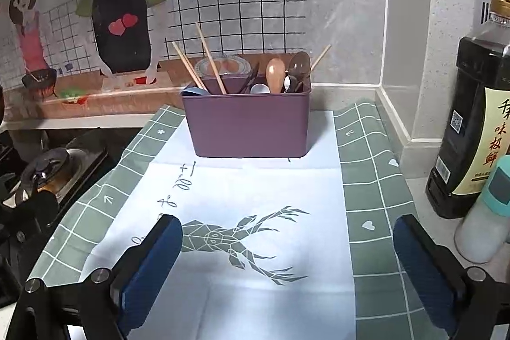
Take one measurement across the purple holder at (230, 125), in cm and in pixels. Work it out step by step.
Actual size ≈ 17.7 cm
Edges: (186, 116), (308, 116)
Size in the image = 308 - 186 = 122 px
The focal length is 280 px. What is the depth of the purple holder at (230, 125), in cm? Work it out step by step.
Distance = focal length · actual size / size in the image = 280 · 17.7 / 122 = 40.6 cm
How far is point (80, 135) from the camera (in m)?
0.493
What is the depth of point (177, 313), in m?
0.206
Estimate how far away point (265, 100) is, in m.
0.366
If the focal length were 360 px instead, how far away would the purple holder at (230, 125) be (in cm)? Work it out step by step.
Distance = focal length · actual size / size in the image = 360 · 17.7 / 122 = 52.2 cm
